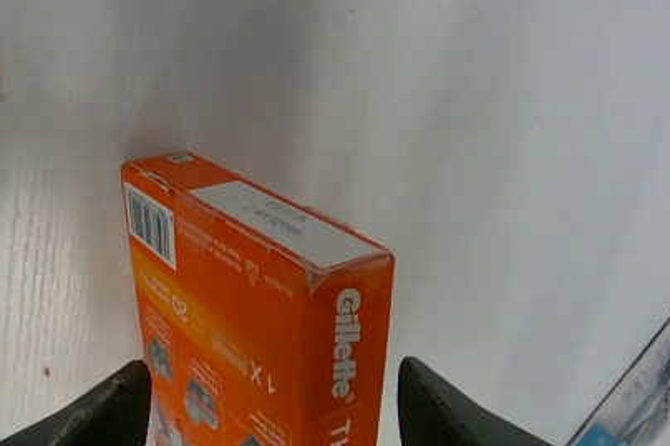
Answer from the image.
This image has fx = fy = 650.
How much more must the gripper move forward for its fingers to be level with the orange pack? No need to be exact.
1 cm
